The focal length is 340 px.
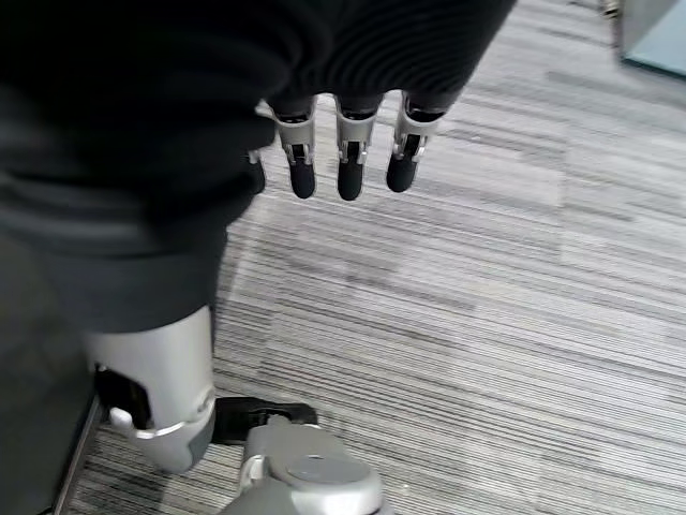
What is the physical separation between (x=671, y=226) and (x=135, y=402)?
2.816ft

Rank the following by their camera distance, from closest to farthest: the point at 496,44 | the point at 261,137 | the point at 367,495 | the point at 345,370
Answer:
1. the point at 261,137
2. the point at 367,495
3. the point at 345,370
4. the point at 496,44

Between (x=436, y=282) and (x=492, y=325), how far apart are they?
114 mm

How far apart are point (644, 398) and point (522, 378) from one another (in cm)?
19.8

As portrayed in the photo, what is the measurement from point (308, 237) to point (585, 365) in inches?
19.87

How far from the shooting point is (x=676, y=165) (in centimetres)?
63.6

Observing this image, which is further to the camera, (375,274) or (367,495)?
(375,274)

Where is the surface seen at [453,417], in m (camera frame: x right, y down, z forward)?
(0.200, 0.226, 0.534)

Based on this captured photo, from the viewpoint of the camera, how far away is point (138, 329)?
0.227 feet

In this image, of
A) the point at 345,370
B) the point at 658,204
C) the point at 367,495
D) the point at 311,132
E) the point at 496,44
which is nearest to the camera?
the point at 311,132

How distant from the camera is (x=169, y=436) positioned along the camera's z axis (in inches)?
3.90

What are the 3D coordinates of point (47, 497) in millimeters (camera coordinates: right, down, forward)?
(-237, 189, 284)

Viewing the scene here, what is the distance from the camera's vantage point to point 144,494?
0.510m

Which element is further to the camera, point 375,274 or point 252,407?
point 375,274

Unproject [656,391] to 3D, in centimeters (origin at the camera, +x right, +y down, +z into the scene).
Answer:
(53.2, 18.9, 54.1)

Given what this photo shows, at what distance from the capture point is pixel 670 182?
627 mm

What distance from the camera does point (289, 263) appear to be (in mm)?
593

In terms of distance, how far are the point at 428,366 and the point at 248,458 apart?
0.340 meters

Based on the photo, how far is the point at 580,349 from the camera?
55.8cm

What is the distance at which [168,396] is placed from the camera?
0.286ft

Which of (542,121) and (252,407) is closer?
(252,407)

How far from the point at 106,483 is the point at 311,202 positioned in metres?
0.553

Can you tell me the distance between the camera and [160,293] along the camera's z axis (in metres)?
0.067
